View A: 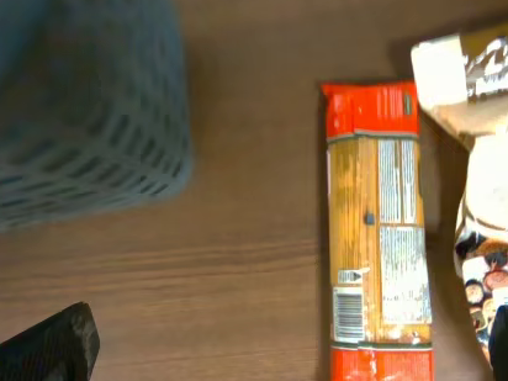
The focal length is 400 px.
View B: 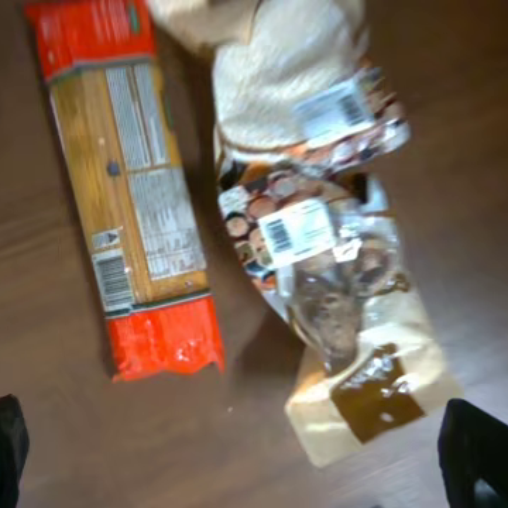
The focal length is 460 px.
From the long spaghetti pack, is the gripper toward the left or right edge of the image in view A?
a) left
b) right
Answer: a) left
